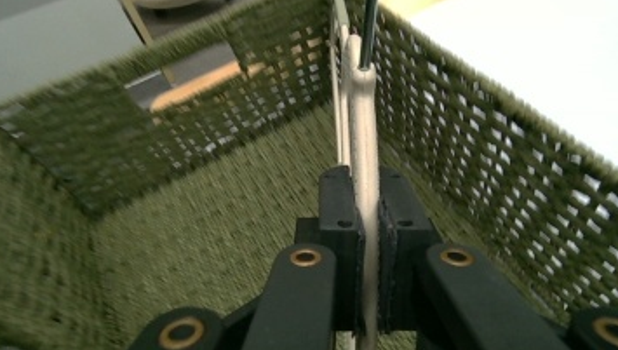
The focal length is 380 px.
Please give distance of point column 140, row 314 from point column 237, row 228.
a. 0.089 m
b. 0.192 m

a.

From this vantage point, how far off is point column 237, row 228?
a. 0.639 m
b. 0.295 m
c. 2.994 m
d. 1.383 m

b.

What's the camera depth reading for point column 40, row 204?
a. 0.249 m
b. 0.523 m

a.

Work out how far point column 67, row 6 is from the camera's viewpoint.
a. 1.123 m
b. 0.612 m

a.

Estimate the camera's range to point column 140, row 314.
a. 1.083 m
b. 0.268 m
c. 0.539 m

b.

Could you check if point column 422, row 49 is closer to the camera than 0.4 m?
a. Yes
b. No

a.

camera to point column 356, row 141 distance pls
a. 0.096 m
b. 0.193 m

a.

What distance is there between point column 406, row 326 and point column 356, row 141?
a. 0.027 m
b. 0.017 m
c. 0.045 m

c.

